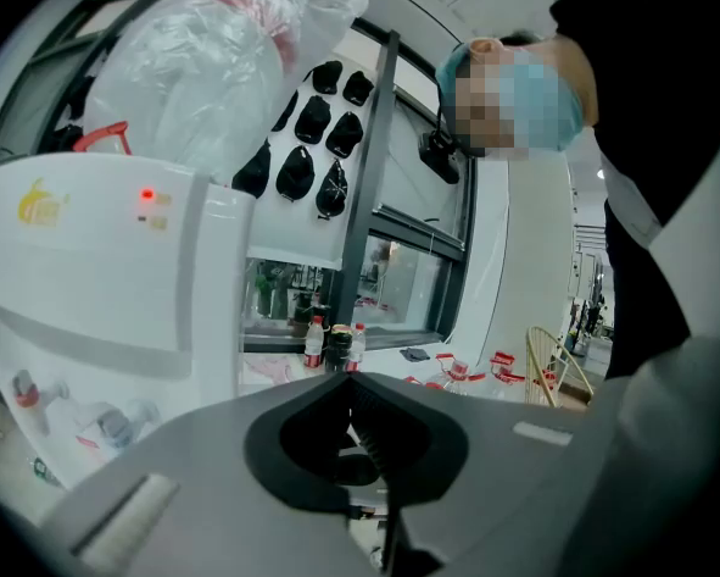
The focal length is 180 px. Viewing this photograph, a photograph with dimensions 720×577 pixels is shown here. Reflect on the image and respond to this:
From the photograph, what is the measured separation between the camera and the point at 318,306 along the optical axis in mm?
713

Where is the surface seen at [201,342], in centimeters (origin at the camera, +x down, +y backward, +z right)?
(3.2, -8.3, -9.1)

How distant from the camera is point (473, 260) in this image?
119.1 cm

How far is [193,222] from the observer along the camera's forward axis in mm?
70

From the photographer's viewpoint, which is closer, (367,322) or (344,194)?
(344,194)

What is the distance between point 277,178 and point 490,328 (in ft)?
4.733

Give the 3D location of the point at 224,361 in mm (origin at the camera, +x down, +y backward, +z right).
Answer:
(45, -91, -81)

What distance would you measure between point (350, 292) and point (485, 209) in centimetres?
115.8

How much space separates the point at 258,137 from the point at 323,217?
579mm

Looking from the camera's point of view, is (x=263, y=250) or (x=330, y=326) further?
(x=330, y=326)

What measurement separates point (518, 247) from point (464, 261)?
37.1cm

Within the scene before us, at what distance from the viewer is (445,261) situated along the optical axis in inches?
50.16

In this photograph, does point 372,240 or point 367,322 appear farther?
point 367,322

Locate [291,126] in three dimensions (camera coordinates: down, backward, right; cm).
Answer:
(-70.6, -60.3, -28.8)

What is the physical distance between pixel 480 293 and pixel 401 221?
0.747 m

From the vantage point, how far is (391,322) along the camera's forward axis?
1139 millimetres

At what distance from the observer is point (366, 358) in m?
0.873

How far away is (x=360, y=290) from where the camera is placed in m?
0.963

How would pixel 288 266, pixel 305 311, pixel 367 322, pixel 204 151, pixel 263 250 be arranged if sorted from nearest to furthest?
pixel 204 151, pixel 263 250, pixel 288 266, pixel 305 311, pixel 367 322

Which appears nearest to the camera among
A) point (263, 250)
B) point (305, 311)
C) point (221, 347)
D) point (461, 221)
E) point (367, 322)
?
point (221, 347)

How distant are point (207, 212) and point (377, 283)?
0.951 meters

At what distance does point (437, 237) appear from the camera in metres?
1.051

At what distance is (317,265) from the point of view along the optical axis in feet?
2.640
